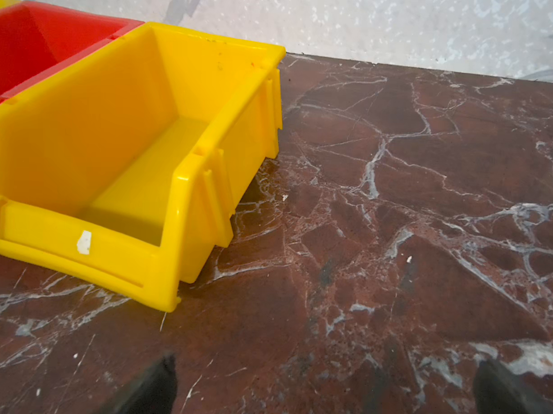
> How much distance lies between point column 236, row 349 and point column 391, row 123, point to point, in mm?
240 mm.
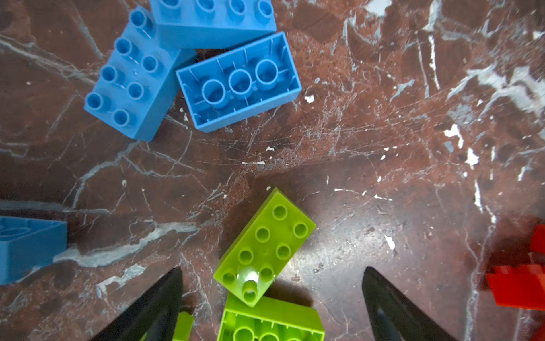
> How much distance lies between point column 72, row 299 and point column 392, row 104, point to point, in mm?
259 mm.
